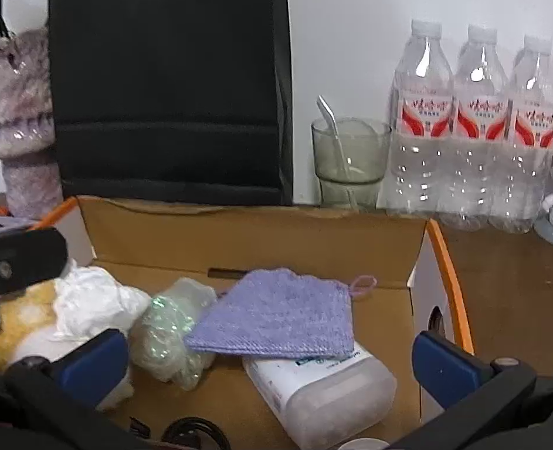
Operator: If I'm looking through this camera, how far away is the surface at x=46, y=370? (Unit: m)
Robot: 0.086 meters
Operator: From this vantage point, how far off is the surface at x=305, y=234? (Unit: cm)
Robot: 36.7 centimeters
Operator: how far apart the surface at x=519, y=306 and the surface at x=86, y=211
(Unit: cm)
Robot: 41.9 centimeters
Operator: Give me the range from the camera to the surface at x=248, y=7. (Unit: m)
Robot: 0.350 meters
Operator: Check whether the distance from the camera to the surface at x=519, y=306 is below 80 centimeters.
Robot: yes
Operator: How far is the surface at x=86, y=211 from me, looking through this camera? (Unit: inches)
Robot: 15.7 inches
